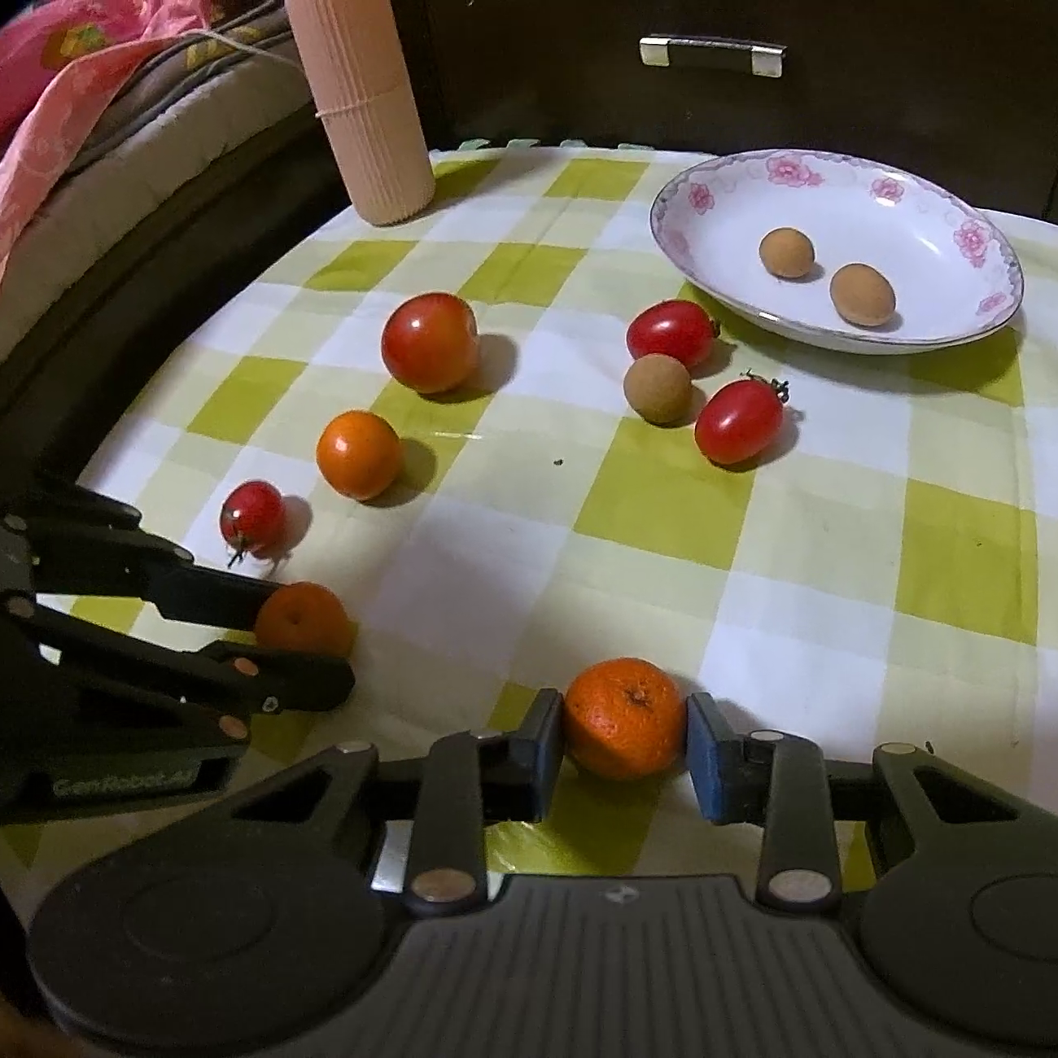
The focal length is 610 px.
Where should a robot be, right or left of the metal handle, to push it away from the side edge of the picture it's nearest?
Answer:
Right.
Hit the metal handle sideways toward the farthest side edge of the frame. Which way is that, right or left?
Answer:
Left.
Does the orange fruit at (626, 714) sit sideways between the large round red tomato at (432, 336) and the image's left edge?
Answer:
No.
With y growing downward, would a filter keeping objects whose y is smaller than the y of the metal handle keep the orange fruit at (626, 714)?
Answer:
No.
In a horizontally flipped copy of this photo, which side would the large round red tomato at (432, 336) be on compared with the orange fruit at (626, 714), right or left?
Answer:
Right.
